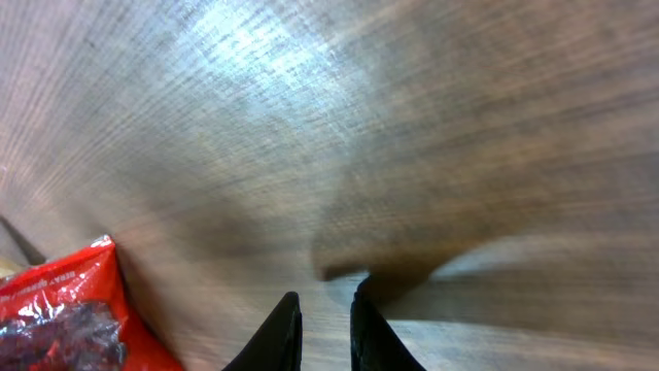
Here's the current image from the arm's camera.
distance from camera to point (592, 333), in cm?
about 6.5 centimetres
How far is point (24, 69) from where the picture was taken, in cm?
about 12.5 centimetres
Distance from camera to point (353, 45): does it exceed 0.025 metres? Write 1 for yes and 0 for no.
1
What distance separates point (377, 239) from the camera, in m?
about 0.081 metres
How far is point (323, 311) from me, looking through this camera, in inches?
about 4.2 inches
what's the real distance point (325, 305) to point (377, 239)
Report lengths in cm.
about 3.7 centimetres
